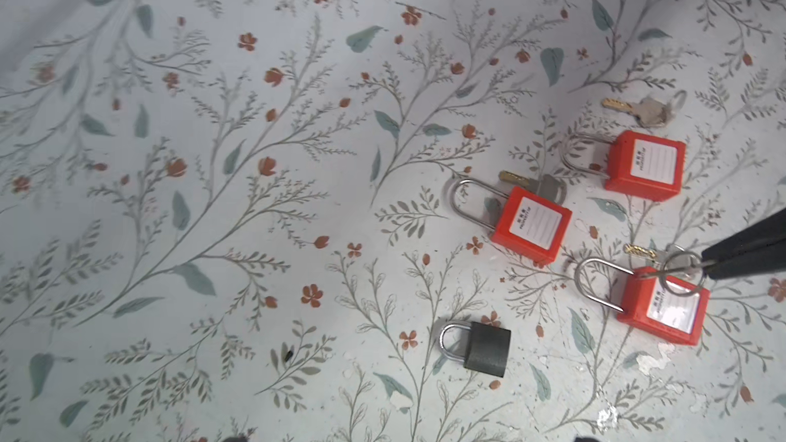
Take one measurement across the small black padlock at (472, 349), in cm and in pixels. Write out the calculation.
Physical size: about 3.1 cm
Opposite edges: (468, 368), (479, 323)
Apparent size = sqrt((479 - 468)^2 + (368 - 323)^2) = 46 px
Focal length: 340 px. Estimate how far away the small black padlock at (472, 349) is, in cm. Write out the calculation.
Depth = focal length * physical size / apparent size = 340 * 3.1 / 46 = 22.9 cm
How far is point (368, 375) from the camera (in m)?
0.251
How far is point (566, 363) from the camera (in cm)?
24.9
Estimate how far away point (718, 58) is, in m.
0.282
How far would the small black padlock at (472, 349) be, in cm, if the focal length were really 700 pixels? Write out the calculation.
Depth = focal length * physical size / apparent size = 700 * 3.1 / 46 = 47.2 cm
